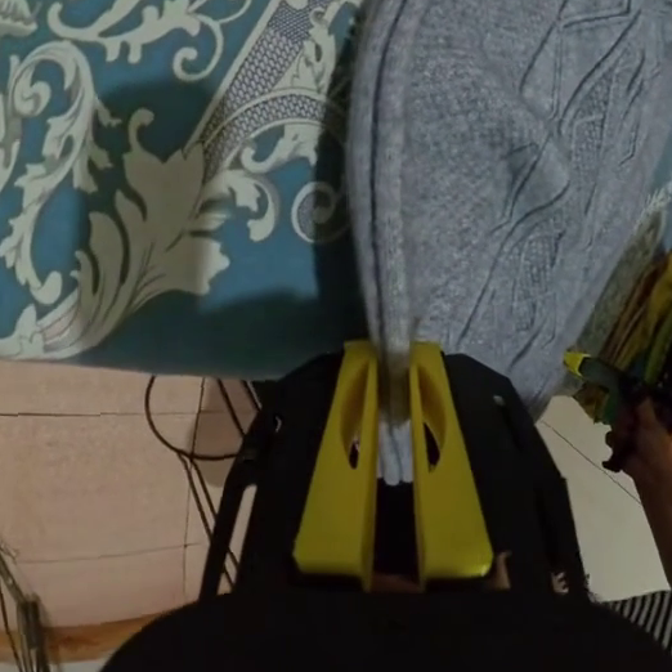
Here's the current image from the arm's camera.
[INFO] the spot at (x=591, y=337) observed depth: 25.0 inches
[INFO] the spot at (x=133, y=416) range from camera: 39.9 inches
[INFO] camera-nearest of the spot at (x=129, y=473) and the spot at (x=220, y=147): The spot at (x=220, y=147)
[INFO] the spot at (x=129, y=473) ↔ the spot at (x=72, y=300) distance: 46.5 inches
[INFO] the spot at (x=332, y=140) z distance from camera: 8.3 inches
